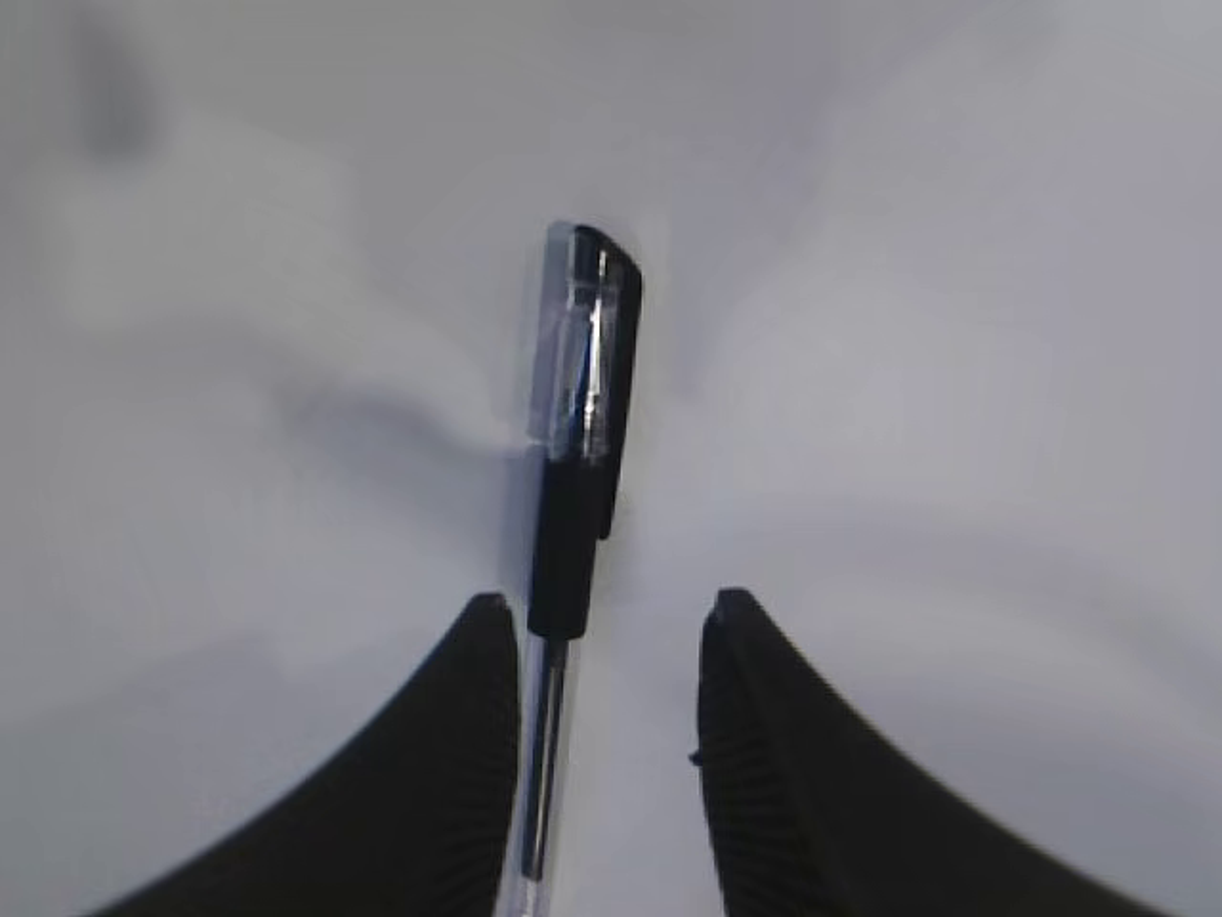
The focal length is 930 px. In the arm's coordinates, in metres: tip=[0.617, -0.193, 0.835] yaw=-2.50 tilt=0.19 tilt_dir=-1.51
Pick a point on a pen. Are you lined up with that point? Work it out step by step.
Pen: at (600, 310)
Where the gripper would land: (578, 515)
Offset right in the picture ≈ 0.004 m
Offset up in the picture ≈ 0.033 m
Picture right, in the arm's axes = (cos(yaw), sin(yaw)) = (cos(-2.50), sin(-2.50)) = (-0.801, -0.598)
Picture up, in the arm's axes = (-sin(yaw), cos(yaw)) = (0.598, -0.801)
Move = offset right · picture right + offset up · picture up = 0.004 · (-0.801, -0.598) + 0.033 · (0.598, -0.801) = (0.017, -0.029) m
Target = tip + move = (0.617, -0.193) + (0.017, -0.029) = (0.634, -0.222) m
Length of the move = √(0.017² + (-0.029)²) = 0.034 m
Lined up (within 0.02 m)? 0.034 ≥ 0.02, so no
